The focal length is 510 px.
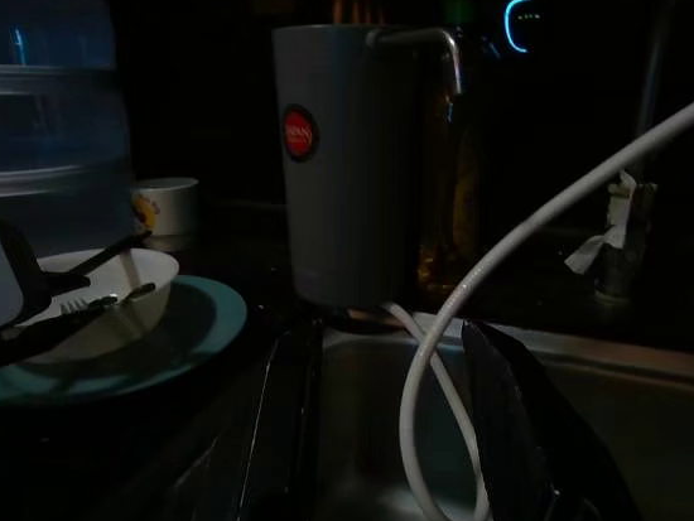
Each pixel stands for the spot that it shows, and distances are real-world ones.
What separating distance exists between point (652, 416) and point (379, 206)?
11.06 inches

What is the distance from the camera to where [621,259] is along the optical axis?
0.422 meters

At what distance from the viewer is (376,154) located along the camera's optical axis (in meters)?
0.424

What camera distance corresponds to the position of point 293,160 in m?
0.441

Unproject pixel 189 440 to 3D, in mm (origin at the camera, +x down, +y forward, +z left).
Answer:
(119, 337, 103)

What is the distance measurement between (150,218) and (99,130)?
0.382 feet

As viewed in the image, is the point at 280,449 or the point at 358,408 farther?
the point at 358,408

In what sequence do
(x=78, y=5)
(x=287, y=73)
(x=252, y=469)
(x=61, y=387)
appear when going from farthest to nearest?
(x=78, y=5) → (x=287, y=73) → (x=61, y=387) → (x=252, y=469)

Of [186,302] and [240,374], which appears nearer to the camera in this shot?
[240,374]

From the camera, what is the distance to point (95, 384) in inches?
13.77

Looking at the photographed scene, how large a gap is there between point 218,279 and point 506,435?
49.2cm

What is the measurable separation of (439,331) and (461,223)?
148 millimetres

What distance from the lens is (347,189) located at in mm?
430

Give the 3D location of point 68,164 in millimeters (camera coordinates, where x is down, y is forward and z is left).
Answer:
(-106, 566, 306)

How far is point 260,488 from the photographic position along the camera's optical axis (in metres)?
0.066

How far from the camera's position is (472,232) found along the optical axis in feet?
1.606

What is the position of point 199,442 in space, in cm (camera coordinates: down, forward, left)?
(12.1, 34.3, 9.8)

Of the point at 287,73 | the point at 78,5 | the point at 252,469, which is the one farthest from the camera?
the point at 78,5

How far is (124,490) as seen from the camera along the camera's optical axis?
0.958ft

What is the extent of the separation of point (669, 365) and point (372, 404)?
0.823ft

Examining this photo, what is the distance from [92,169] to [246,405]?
58.3cm

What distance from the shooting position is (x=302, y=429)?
7.5 cm

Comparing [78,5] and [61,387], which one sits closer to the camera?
[61,387]
